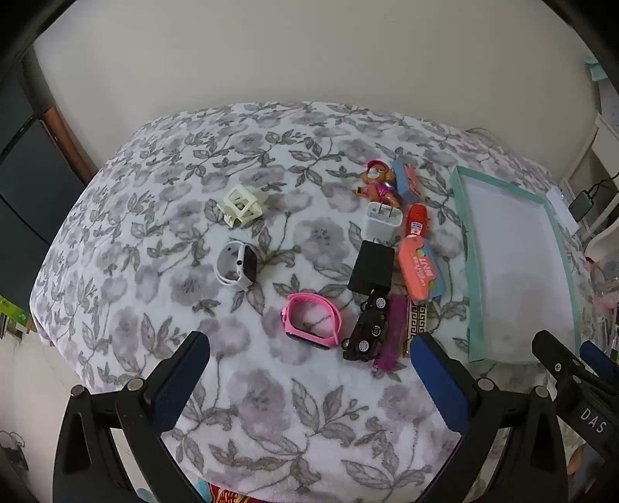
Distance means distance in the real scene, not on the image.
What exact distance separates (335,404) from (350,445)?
4.7 cm

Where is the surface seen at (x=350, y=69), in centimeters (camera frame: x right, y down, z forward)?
(9.5, -44.6, 39.7)

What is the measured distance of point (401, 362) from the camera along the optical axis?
0.700ft

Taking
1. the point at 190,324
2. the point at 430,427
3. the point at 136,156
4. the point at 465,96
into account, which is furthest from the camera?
the point at 136,156

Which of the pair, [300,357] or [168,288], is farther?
[168,288]

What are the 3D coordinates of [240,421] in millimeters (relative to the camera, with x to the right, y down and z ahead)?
(-68, 156, 193)

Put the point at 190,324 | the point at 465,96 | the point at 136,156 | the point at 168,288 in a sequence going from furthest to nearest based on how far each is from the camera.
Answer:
1. the point at 136,156
2. the point at 465,96
3. the point at 168,288
4. the point at 190,324

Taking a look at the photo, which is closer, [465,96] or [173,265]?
[173,265]

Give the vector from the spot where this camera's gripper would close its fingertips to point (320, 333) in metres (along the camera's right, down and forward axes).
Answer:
(0.012, 0.034, 0.104)

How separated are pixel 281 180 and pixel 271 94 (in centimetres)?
34.9

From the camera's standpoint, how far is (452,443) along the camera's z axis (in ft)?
0.530

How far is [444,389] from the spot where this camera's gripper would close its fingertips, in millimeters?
80

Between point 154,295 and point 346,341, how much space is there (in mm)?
246

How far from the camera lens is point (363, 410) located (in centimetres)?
19.4

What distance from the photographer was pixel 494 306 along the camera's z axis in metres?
0.226

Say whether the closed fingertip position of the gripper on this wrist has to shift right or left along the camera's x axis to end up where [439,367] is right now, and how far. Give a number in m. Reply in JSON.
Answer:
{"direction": "right", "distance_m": 0.052}

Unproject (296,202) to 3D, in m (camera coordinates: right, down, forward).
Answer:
(-0.016, -0.087, 0.317)

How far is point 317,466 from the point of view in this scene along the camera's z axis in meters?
0.169

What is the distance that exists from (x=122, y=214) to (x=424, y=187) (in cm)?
53.9

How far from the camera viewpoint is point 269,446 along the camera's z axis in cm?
18.0

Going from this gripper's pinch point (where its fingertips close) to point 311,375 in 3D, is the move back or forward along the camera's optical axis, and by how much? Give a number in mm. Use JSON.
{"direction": "forward", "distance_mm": 84}

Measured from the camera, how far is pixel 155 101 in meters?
0.530

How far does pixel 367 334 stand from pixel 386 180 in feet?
0.679

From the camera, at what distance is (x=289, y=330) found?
22.1cm

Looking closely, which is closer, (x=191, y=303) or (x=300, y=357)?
(x=300, y=357)

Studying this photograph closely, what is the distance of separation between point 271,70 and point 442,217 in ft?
1.702

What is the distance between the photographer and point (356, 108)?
0.442 meters
